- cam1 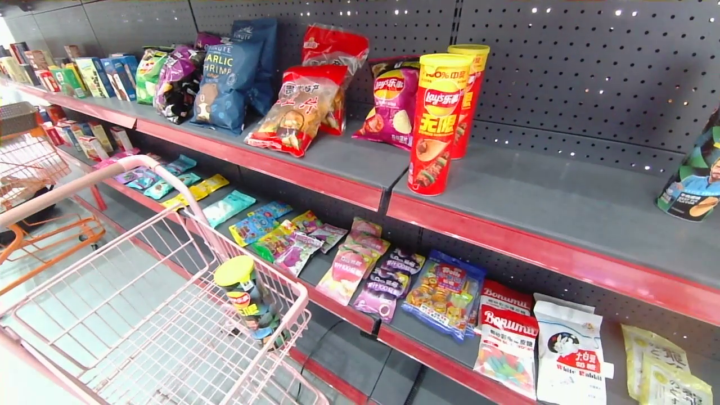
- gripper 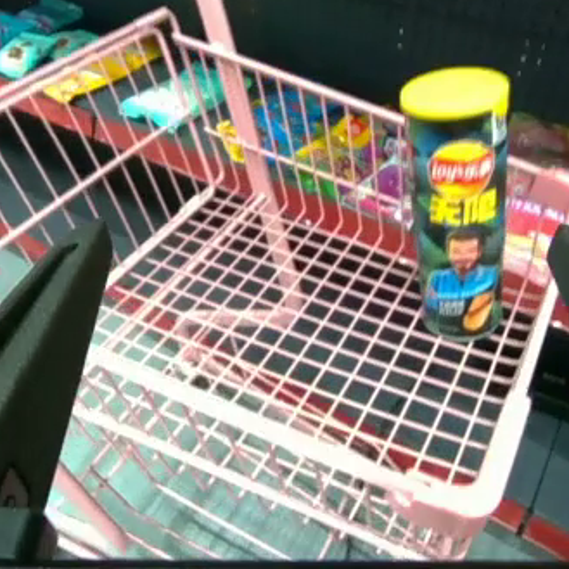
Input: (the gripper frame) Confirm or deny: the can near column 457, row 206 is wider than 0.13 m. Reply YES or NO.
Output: NO.
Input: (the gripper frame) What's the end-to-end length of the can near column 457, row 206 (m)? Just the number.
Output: 0.211
